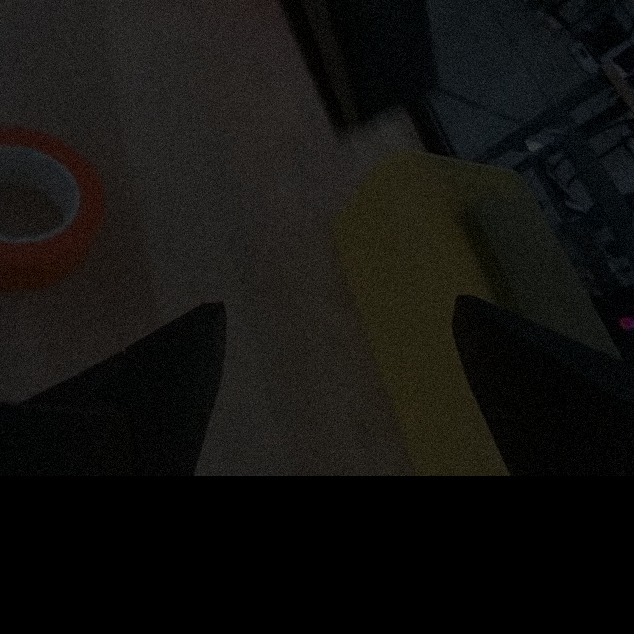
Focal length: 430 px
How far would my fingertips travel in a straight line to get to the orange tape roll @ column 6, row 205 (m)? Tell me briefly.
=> Around 0.154 m, I'd say.
